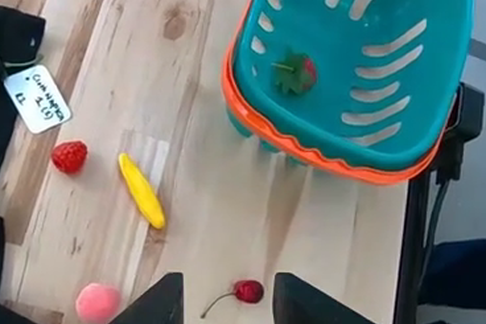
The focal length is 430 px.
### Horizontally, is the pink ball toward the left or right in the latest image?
left

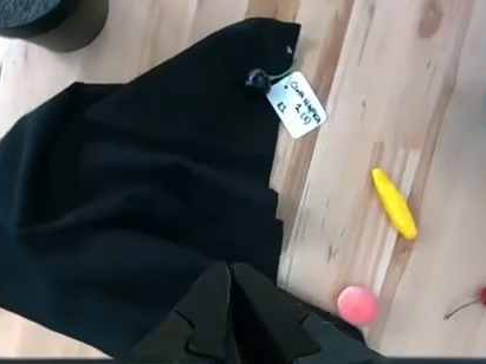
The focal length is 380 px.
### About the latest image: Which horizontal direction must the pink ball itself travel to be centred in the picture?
left

